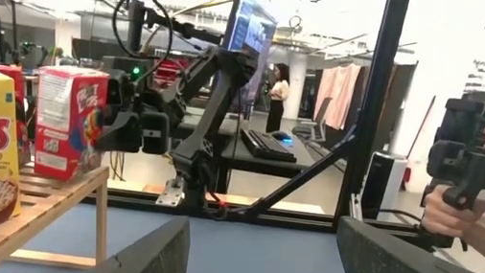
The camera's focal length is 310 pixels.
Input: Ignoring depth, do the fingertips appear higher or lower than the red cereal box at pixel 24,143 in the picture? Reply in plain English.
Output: In the picture, the fingertips appear lower than the red cereal box at pixel 24,143.
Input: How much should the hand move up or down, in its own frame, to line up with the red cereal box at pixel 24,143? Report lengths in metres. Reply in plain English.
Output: The TCP, moving up or down in the gripper's frame to center on the red cereal box at pixel 24,143, needs to go 0.039 metres down.
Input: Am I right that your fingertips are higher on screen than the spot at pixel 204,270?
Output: Yes.
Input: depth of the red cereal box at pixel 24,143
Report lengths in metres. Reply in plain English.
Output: The red cereal box at pixel 24,143 has a depth from the camera of 0.391 metres.
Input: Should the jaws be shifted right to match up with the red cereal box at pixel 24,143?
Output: no
